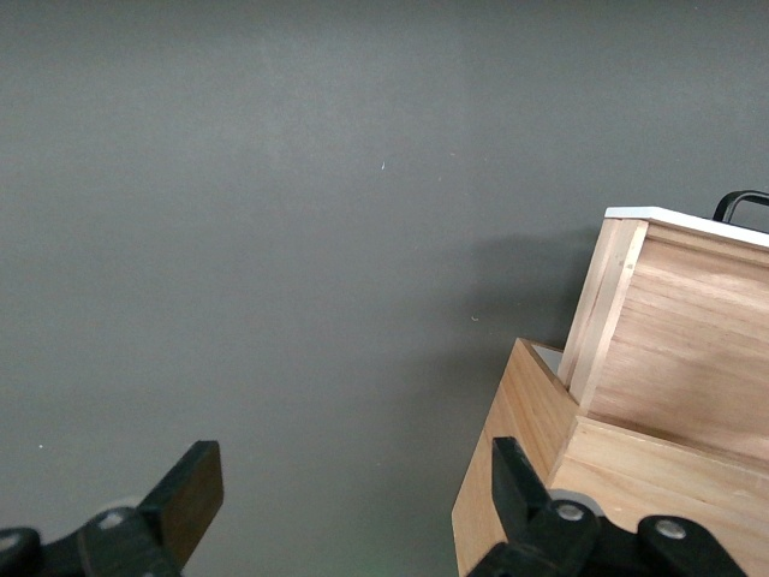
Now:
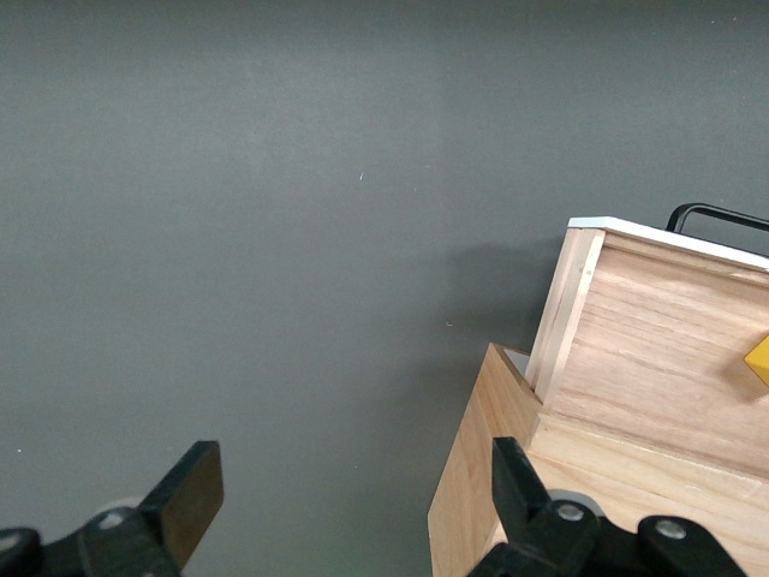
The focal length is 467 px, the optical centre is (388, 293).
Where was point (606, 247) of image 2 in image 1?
[647, 238]
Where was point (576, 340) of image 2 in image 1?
[613, 337]
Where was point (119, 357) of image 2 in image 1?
[137, 353]
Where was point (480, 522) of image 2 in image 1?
hidden
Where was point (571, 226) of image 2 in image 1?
[608, 216]
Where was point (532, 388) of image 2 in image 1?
[567, 388]
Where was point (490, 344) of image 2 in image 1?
[517, 339]
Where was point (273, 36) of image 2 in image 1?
[291, 19]
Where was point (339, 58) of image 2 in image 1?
[360, 41]
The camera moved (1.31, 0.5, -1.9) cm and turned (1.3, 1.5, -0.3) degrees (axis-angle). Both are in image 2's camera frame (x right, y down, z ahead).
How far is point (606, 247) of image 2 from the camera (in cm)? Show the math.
Same point in image 1: (647, 238)
Lens distortion: small
With the camera's turn undone = (647, 238) rotated by (-1.3, -1.5, 0.3) degrees = (631, 251)
Disparity in x = 631 − 606 = 25 px
Pixels from centre = 631 − 388 = 243 px
Depth = (focal length × move right − pixels from centre × move ahead) / disparity = (467 × 1.31 − 243 × (-1.9)) / 25 = (611.77 − (-461.7)) / 25 = 1073.47 / 25 = 42.9 cm
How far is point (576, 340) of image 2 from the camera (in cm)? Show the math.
Same point in image 1: (613, 337)
Lens distortion: small
With the camera's turn undone = (613, 337) rotated by (-1.3, -1.5, 0.3) degrees = (598, 348)
Disparity in x = 598 − 576 = 22 px
Pixels from centre = 598 − 388 = 210 px
Depth = (focal length × move right − pixels from centre × move ahead) / disparity = (467 × 1.31 − 210 × (-1.9)) / 22 = (611.77 − (-399)) / 22 = 1010.77 / 22 = 45.9 cm
